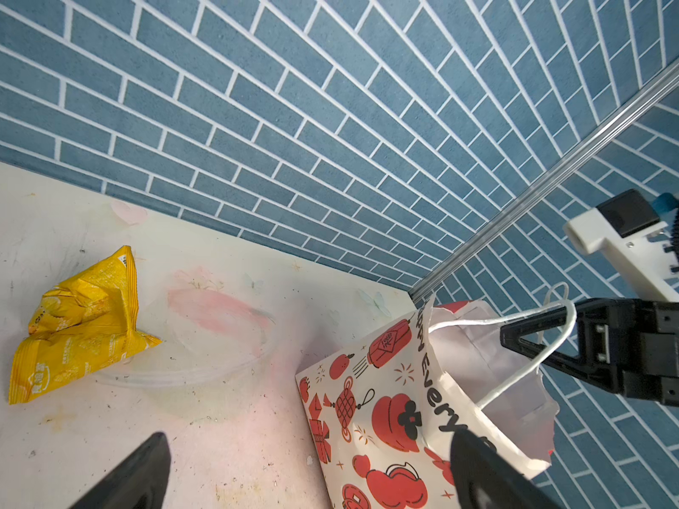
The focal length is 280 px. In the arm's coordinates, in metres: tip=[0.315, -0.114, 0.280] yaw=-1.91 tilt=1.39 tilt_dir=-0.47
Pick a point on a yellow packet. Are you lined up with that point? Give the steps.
Yellow packet: at (83, 333)
Where the gripper would land, going straight down: below the picture
Gap right in the picture: about -0.114 m
Gap up in the picture: about 0.151 m
Picture right, in the arm's axes = (cos(yaw), sin(yaw)) = (cos(-1.91), sin(-1.91)) = (-0.333, -0.943)
Picture up, in the arm's axes = (-sin(yaw), cos(yaw)) = (0.943, -0.333)
Move = gap right * picture right + gap up * picture up = -0.114 * (-0.333, -0.943) + 0.151 * (0.943, -0.333) = (0.180, 0.057) m
Goal = tip + move = (0.315, -0.114) + (0.180, 0.057) = (0.495, -0.057) m
Distance to move = sqrt(0.180^2 + 0.057^2) = 0.189 m
Lined up (within 0.02 m)? 0.189 >= 0.02, so no
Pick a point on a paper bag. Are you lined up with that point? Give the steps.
Paper bag: at (385, 407)
Where the gripper would land, going straight down: below the picture
Gap right in the picture: about 0.161 m
Gap up in the picture: about 0.100 m
Picture right, in the arm's axes = (cos(yaw), sin(yaw)) = (cos(-1.91), sin(-1.91)) = (-0.333, -0.943)
Picture up, in the arm's axes = (-sin(yaw), cos(yaw)) = (0.943, -0.333)
Move = gap right * picture right + gap up * picture up = 0.161 * (-0.333, -0.943) + 0.100 * (0.943, -0.333) = (0.041, -0.185) m
Goal = tip + move = (0.315, -0.114) + (0.041, -0.185) = (0.356, -0.299) m
Distance to move = sqrt(0.041^2 + (-0.185)^2) = 0.189 m
Lined up (within 0.02 m)? 0.189 >= 0.02, so no
